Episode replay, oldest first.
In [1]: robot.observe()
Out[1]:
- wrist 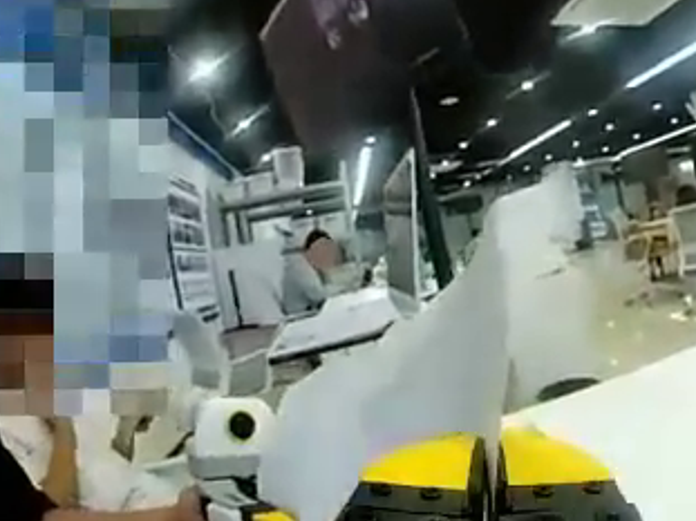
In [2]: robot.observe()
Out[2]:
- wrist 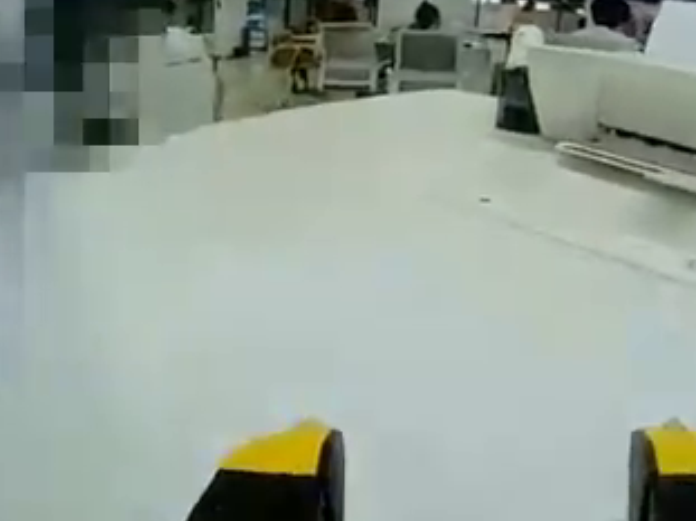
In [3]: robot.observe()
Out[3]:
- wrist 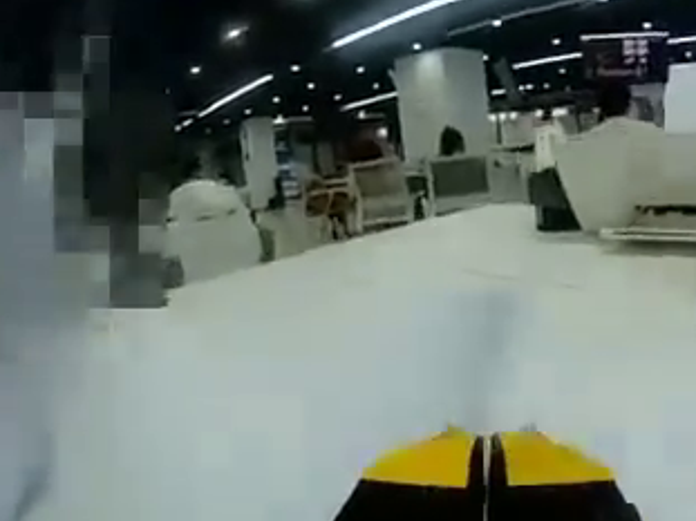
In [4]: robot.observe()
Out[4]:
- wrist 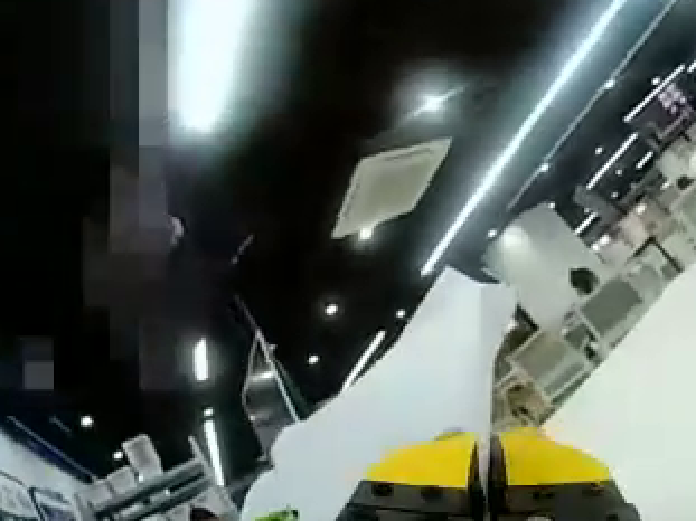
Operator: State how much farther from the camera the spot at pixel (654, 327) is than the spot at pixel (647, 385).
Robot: 0.8 feet.
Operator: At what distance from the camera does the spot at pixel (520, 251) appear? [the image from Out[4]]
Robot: 19.3 feet.
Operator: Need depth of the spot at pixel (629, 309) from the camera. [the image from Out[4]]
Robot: 8.8 feet.
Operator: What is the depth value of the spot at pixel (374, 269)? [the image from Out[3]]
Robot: 2.2 feet.
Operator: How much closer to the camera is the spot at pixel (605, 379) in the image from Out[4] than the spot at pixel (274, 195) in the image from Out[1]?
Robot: 14.3 feet.
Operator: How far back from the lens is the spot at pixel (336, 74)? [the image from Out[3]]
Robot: 16.8 feet.
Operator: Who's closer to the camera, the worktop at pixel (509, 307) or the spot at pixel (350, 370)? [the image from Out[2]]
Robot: The spot at pixel (350, 370).
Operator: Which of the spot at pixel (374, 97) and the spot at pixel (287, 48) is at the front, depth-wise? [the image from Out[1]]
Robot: The spot at pixel (374, 97).
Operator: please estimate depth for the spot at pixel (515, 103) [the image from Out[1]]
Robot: 14.7 feet.
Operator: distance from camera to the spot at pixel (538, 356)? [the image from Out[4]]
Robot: 11.3 feet.
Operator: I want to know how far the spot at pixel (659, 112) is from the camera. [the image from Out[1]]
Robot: 14.1 feet.
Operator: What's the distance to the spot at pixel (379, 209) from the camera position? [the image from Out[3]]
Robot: 12.3 feet.
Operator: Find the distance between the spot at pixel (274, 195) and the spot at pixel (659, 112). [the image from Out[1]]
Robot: 14.5 feet.
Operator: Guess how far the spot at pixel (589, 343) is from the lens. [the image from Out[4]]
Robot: 10.4 feet.
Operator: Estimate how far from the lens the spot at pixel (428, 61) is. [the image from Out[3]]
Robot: 16.9 feet.
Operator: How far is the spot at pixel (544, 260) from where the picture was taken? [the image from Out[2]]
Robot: 1.1 feet.
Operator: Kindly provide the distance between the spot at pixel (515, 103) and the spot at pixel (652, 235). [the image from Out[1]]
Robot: 6.5 feet.
